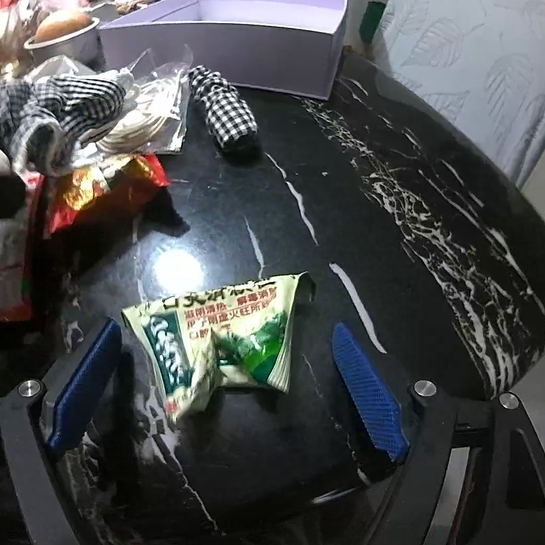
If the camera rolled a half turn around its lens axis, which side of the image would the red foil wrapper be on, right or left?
Right

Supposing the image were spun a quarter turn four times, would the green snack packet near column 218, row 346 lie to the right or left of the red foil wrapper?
Right

